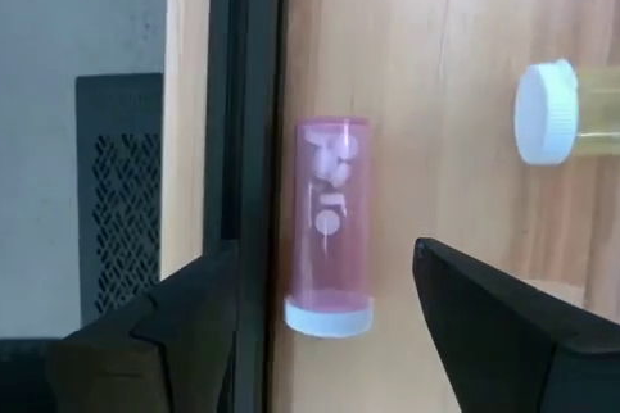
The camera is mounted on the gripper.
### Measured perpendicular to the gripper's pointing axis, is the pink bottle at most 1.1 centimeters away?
no

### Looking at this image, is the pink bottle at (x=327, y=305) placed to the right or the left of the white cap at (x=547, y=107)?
left

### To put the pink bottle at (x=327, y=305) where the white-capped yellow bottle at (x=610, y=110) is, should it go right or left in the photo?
right

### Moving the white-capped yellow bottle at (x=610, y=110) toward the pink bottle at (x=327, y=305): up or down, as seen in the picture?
down

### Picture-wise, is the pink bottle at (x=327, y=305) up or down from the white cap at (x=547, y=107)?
down

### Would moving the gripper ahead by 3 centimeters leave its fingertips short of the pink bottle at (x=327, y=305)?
no

